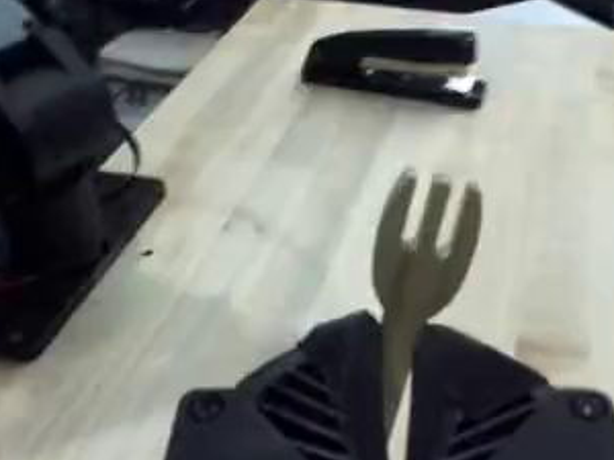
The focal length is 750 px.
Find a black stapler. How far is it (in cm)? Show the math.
Pixel: (389, 62)
Endpoints: (312, 45), (466, 69)
Apparent size = √((466 − 312)² + (69 − 45)²) = 156 px
Physical size ≈ 15.1 cm
Depth = focal length × physical size / apparent size = 750 × 15.1 / 156 = 72.6 cm
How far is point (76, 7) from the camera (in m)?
2.40
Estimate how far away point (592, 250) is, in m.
0.56
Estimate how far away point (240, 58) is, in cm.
79.6
